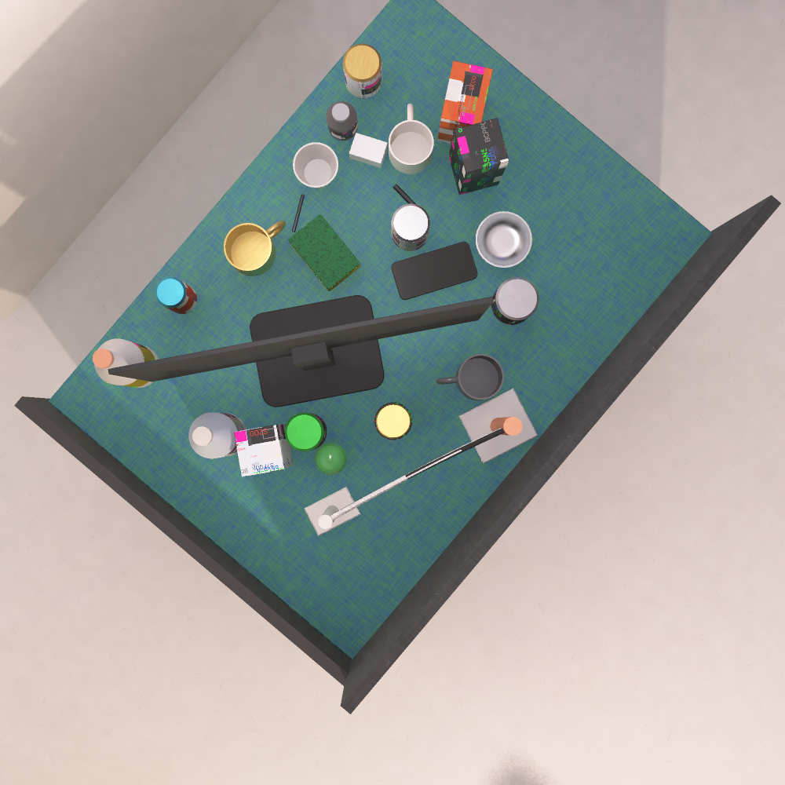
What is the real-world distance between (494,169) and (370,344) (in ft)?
1.265

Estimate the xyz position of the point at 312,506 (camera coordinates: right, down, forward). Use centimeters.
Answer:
(-14.0, 20.1, 236.9)

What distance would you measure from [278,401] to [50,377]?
2.760 feet

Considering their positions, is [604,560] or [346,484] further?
[604,560]

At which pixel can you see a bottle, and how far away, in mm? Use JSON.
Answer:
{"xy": [120, 357], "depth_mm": 2153}

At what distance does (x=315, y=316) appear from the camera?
7.816ft

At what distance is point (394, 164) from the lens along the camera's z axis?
2372mm

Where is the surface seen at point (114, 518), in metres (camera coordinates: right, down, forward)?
(-0.620, 0.281, 2.996)

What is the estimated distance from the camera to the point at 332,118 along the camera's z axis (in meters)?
2.309

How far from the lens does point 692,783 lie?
298.3 centimetres

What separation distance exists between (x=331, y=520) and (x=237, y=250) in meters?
0.558

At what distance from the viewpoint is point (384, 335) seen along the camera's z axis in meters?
2.247

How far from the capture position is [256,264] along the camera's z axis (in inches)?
94.11

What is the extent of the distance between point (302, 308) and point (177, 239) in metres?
0.732

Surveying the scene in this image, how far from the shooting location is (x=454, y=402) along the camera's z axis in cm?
238.9

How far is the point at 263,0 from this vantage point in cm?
291.9

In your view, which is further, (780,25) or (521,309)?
(780,25)

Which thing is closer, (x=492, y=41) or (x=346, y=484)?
(x=346, y=484)

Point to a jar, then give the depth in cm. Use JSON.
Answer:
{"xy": [393, 421], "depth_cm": 223.4}
